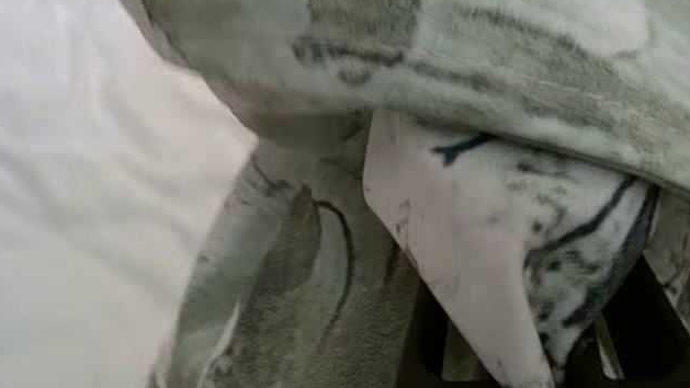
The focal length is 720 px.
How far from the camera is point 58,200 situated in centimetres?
42.6

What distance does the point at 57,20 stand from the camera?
1.674ft

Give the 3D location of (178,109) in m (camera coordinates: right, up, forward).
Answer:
(-0.107, 0.056, 0.489)

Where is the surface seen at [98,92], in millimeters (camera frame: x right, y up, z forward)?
(-154, 65, 481)

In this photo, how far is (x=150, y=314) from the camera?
0.393 metres

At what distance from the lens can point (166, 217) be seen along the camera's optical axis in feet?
1.426

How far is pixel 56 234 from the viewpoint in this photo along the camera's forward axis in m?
0.411

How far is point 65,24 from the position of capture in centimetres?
51.1

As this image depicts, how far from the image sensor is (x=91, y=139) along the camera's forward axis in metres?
0.458

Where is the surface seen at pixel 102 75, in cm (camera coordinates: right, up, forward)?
(-15.5, 7.7, 49.1)

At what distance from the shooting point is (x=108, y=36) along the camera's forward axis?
51.4cm

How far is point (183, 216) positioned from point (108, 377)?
0.360 feet

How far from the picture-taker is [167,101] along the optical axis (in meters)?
0.491
